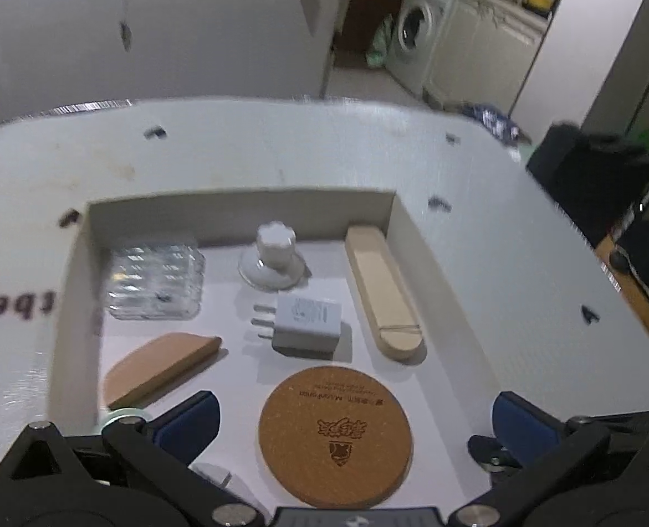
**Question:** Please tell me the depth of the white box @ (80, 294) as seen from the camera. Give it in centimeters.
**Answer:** Roughly 26.2 centimetres from the viewpoint.

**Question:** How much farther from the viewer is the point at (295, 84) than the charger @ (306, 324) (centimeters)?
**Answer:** The point at (295, 84) is farther by 88.1 centimetres.

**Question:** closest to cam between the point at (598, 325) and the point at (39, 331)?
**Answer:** Should be the point at (39, 331).

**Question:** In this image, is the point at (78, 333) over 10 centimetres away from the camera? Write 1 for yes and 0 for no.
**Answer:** 1

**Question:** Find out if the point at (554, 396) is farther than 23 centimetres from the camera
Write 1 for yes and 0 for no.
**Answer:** 1

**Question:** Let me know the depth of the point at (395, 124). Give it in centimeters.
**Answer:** Maybe 58.9 centimetres.

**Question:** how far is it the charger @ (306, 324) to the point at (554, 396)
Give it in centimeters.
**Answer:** It's about 21.8 centimetres.

